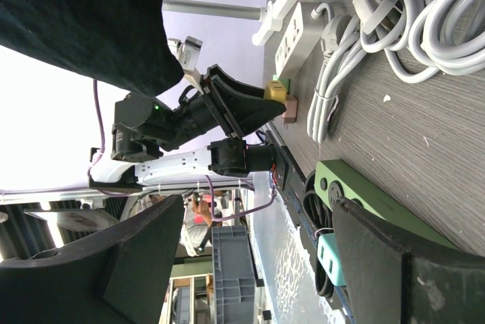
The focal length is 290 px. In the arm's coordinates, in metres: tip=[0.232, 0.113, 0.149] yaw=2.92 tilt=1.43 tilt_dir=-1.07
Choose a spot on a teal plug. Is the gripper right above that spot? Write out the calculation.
Teal plug: at (327, 253)
Where the gripper would land: (481, 191)
Error right in the picture: about -0.067 m
Error up in the picture: about -0.055 m
Picture right, in the arm's axes = (cos(yaw), sin(yaw)) = (cos(2.92), sin(2.92)) = (-0.976, 0.220)
Picture up, in the arm's axes = (-sin(yaw), cos(yaw)) = (-0.220, -0.976)
Move = error right * picture right + error up * picture up = -0.067 * (-0.976, 0.220) + (-0.055) * (-0.220, -0.976) = (0.077, 0.039) m
Target = tip + move = (0.232, 0.113) + (0.077, 0.039) = (0.309, 0.152) m
Distance to move = sqrt(0.077^2 + 0.039^2) = 0.086 m
Lined up (within 0.02 m)? 0.086 >= 0.02, so no
